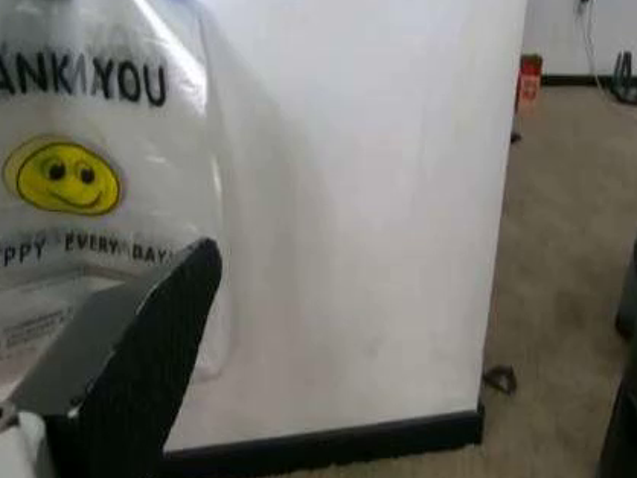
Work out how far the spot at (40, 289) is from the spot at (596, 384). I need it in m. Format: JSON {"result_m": 0.910}
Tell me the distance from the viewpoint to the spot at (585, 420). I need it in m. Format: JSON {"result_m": 0.823}
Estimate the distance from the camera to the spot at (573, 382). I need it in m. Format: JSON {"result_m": 0.899}
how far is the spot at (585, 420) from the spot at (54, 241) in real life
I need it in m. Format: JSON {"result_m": 0.834}
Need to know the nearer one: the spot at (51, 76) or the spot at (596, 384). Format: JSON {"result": "spot at (51, 76)"}
